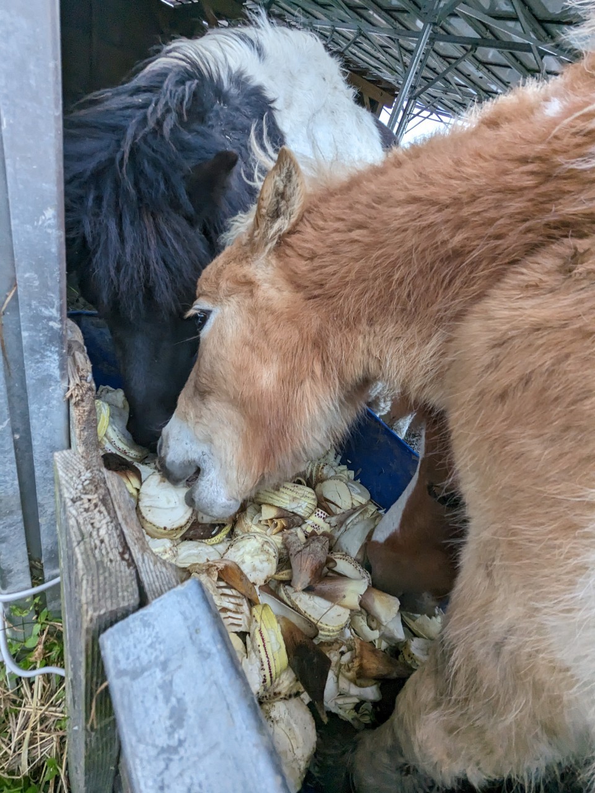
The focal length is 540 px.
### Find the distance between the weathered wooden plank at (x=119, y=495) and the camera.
24.3 inches

